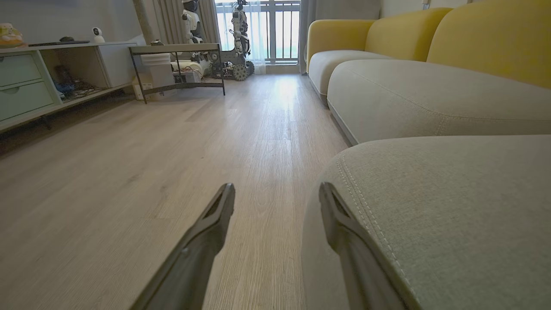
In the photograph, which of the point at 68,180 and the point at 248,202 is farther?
the point at 68,180

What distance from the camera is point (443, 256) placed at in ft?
0.468

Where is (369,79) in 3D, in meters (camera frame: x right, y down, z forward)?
(0.381, -0.301, 0.844)

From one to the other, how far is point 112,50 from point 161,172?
1.554 metres

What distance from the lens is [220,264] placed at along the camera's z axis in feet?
1.739

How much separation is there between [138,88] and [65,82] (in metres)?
0.530

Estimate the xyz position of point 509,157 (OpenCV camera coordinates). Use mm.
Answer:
(262, 3, 227)

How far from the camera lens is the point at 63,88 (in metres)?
1.506

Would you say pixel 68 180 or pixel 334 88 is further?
pixel 334 88

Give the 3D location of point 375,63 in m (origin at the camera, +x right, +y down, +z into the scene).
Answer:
(0.538, -0.488, 1.128)

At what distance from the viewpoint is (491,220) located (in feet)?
0.507

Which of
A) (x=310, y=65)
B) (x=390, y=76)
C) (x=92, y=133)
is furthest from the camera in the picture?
(x=310, y=65)

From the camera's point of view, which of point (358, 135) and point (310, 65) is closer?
point (358, 135)

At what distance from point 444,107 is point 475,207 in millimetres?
409

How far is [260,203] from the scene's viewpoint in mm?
725

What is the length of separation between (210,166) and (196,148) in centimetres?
22.4

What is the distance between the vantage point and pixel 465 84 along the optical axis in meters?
0.603

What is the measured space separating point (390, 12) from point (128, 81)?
2996mm

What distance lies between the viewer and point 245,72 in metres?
3.078

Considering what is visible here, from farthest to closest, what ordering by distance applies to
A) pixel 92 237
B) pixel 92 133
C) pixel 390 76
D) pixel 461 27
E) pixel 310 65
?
pixel 310 65, pixel 92 133, pixel 461 27, pixel 390 76, pixel 92 237

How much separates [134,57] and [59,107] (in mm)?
752

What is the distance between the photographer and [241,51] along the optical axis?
2.989m

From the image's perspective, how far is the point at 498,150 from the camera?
0.245m
